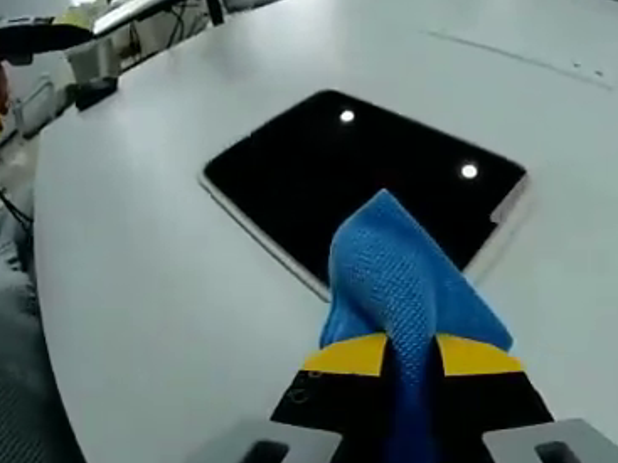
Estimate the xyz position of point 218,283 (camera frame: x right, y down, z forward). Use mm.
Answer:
(-61, 35, 230)

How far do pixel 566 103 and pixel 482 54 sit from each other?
0.140 meters

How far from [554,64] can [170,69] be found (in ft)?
1.943

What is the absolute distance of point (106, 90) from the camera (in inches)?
21.27

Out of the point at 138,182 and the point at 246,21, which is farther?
the point at 246,21

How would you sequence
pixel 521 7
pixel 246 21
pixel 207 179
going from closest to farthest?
pixel 207 179 < pixel 521 7 < pixel 246 21

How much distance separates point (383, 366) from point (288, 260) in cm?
13.7

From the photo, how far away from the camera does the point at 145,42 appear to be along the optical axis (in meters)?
3.261

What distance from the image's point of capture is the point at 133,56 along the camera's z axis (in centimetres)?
328.7

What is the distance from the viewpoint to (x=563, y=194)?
0.674ft

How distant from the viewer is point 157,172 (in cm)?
33.2

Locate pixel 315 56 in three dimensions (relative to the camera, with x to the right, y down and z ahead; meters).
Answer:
(0.001, -0.232, 0.436)

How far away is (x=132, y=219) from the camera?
0.295 metres

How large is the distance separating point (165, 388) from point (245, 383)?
0.053m

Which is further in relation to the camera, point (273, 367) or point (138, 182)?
point (138, 182)

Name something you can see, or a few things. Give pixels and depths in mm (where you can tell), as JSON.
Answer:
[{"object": "blue cloth", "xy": [401, 278], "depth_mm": 117}, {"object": "mirror", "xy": [359, 182]}]

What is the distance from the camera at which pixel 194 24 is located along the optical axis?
0.985 meters

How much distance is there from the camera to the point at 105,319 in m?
0.230
